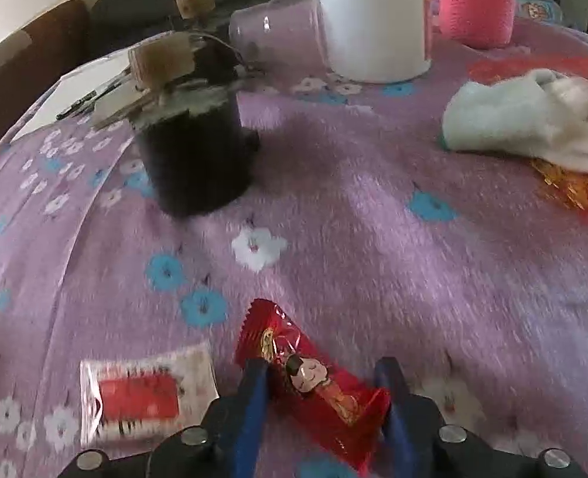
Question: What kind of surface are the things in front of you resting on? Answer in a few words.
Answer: A purple flower-patterned tablecloth

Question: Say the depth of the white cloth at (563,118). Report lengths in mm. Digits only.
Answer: 130

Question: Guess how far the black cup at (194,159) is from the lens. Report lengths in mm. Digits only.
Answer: 170

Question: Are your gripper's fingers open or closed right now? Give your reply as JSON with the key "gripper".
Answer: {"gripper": "open"}

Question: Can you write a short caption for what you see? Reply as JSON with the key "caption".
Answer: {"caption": "A robot gripper reaches for a shiny red packet among assorted household items"}

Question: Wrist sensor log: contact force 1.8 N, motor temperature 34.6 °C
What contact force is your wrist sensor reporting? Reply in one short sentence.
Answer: The contact force is 1.8 N.

